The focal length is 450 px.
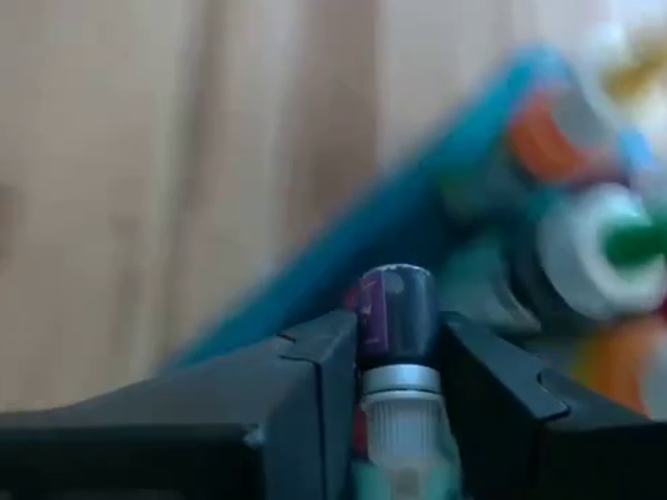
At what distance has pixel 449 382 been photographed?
0.299 ft

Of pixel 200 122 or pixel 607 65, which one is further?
pixel 200 122

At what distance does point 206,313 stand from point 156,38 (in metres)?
0.126

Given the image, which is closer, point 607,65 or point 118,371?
point 607,65

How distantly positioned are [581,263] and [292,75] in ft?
0.509

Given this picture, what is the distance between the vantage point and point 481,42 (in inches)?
9.24

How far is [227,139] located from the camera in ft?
0.661

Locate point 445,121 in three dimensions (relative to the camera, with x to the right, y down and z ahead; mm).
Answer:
(56, -64, 221)

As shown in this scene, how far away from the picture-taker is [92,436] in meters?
0.036

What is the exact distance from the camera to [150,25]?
207 millimetres

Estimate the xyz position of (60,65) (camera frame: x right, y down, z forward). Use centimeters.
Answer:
(-11.5, -7.8, 19.6)

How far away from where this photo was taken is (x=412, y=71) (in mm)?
224

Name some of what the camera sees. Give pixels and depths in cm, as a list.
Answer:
- small dark-capped food coloring bottle (391, 313): 9.6 cm

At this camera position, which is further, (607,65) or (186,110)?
(186,110)

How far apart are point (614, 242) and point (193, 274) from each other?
0.151 m

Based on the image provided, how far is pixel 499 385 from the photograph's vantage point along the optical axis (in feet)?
0.221

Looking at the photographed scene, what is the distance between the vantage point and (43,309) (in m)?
0.176

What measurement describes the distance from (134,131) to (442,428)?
17.3 cm
